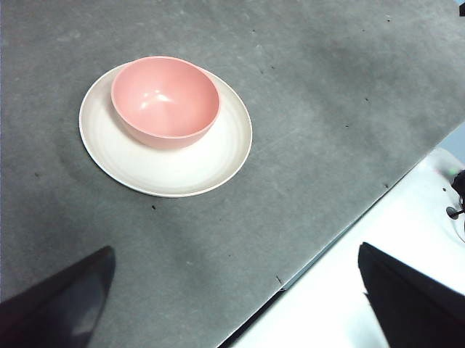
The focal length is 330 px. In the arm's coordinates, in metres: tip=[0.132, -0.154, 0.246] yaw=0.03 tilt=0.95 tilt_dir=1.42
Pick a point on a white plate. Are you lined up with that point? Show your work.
White plate: pixel (197, 170)
Going straight down, the gripper lands at: (182, 335)
Gap right in the picture ≈ 0.001 m
Gap up in the picture ≈ 0.177 m
Picture right, in the arm's axes = (cos(yaw), sin(yaw)) = (cos(0.03), sin(0.03)) = (1.000, 0.030)
Picture up, in the arm's axes = (-sin(yaw), cos(yaw)) = (-0.030, 1.000)
Move = gap right × picture right + gap up × picture up = 0.001 × (1.000, 0.030) + 0.177 × (-0.030, 1.000) = (-0.004, 0.177) m
New position = tip + move = (0.132, -0.154) + (-0.004, 0.177) = (0.128, 0.023) m
Length of the move = √((-0.004)² + 0.177²) = 0.177 m
Lined up (within 0.02 m)? 0.177 ≥ 0.02, so no
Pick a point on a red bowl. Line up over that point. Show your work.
Red bowl: pixel (165, 100)
Going straight down, the gripper lands at: (182, 335)
Gap right in the picture ≈ -0.047 m
Gap up in the picture ≈ 0.273 m
Picture right, in the arm's axes = (cos(yaw), sin(yaw)) = (cos(0.03), sin(0.03)) = (1.000, 0.030)
Picture up, in the arm's axes = (-sin(yaw), cos(yaw)) = (-0.030, 1.000)
Move = gap right × picture right + gap up × picture up = -0.047 × (1.000, 0.030) + 0.273 × (-0.030, 1.000) = (-0.055, 0.272) m
New position = tip + move = (0.132, -0.154) + (-0.055, 0.272) = (0.077, 0.118) m
Length of the move = √((-0.055)² + 0.272²) = 0.278 m
Already lined up (within 0.02 m)? 0.278 ≥ 0.02, so no
